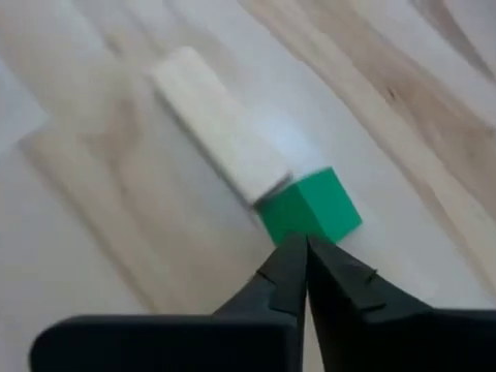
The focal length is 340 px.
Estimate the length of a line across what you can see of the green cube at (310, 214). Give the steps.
Actual span ≈ 3.9 cm
Edges: (271, 236), (346, 195)
Apparent span = sqrt((346 - 271)^2 + (236 - 195)^2) = 85 px
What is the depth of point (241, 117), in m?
0.16
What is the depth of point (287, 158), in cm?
16.2
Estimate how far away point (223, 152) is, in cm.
15.9
